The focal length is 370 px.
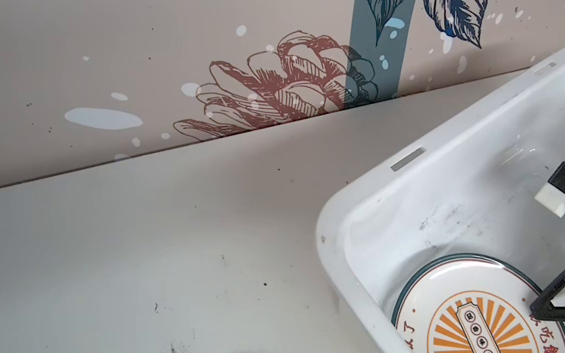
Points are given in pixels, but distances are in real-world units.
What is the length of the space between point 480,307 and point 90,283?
38.3cm

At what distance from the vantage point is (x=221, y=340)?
358 millimetres

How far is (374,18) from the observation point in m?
0.438

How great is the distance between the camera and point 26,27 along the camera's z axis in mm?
355

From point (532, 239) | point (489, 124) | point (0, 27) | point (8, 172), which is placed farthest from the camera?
point (8, 172)

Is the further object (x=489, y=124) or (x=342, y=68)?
(x=342, y=68)

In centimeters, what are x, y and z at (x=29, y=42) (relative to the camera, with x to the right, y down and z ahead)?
(-20.2, -10.2, 36.4)

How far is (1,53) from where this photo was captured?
36.6 centimetres

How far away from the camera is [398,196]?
0.936 feet

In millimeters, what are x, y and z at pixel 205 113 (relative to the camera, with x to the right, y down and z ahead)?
(-84, -68, 471)

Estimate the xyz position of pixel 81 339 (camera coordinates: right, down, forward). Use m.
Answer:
(-0.171, 0.136, 0.366)

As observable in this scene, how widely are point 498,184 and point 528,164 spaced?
0.066 metres

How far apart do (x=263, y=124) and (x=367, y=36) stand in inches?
6.71

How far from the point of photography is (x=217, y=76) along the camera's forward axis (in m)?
0.440

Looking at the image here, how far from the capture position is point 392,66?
1.643 ft

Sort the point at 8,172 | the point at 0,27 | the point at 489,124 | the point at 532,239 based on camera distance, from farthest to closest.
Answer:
the point at 8,172, the point at 532,239, the point at 0,27, the point at 489,124

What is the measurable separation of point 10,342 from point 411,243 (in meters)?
0.377

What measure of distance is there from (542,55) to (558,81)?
287mm

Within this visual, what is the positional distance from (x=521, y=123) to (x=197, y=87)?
36.7 centimetres

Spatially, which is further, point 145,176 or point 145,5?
point 145,176

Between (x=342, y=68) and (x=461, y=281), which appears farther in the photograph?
(x=342, y=68)

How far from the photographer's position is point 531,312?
0.325m

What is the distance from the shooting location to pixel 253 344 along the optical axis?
35.4cm
